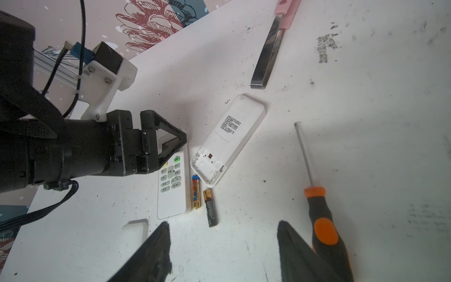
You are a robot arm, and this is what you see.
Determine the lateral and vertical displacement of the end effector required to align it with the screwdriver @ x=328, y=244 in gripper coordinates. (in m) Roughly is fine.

0.09 m to the right; 0.04 m down

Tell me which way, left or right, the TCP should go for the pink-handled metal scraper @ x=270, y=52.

right

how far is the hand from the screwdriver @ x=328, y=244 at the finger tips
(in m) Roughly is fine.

approx. 0.10 m

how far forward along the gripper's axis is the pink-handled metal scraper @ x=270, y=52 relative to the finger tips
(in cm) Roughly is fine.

approx. 20 cm

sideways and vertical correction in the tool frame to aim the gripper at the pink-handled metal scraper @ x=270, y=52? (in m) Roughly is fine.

0.07 m to the right; 0.09 m up

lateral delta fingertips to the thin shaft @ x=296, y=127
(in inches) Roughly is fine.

4 in to the right

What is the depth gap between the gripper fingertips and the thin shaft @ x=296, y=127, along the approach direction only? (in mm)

approx. 118 mm

